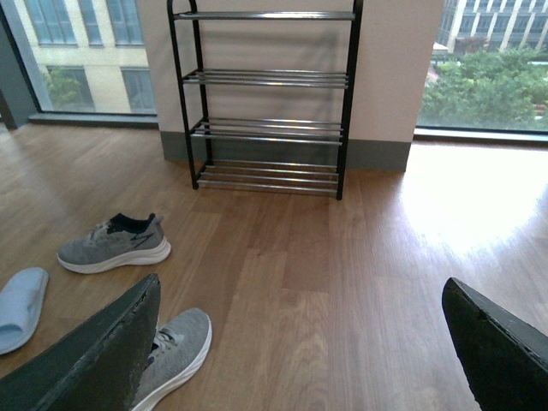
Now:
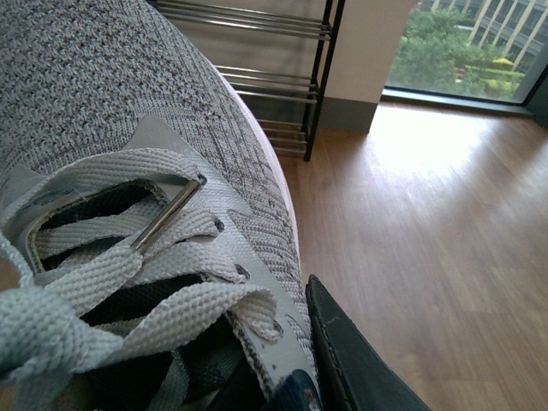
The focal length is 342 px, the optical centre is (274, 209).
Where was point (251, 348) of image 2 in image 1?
moved
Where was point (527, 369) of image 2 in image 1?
out of view
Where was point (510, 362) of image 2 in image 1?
out of view
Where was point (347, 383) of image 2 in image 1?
on the gripper
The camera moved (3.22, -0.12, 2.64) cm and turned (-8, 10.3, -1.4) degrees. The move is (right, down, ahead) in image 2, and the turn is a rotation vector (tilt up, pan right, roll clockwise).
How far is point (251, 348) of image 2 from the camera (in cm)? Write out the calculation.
Match in image 1: it moved, so can't triangulate
Estimated depth ≈ 6.4 cm
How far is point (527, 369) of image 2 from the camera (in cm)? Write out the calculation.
Match in image 1: out of view, so can't triangulate
Estimated depth ≈ 65.3 cm
